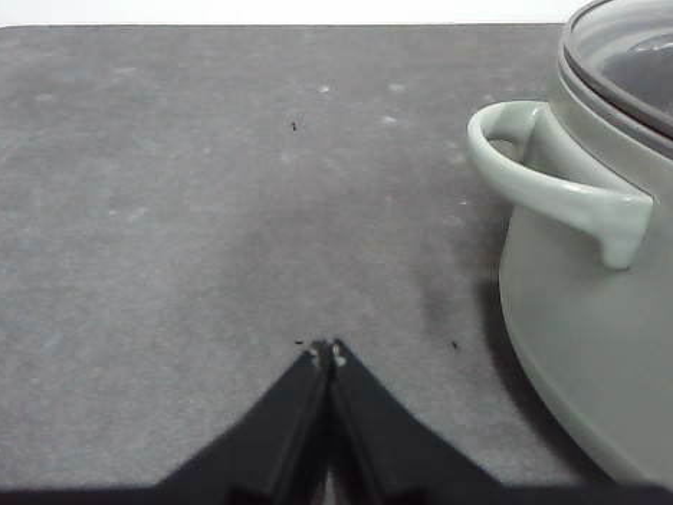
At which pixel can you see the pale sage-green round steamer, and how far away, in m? (x=662, y=317), 0.19 metres
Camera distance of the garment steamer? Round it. I don't see a garment steamer.
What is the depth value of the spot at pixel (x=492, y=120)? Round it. ~0.23 metres
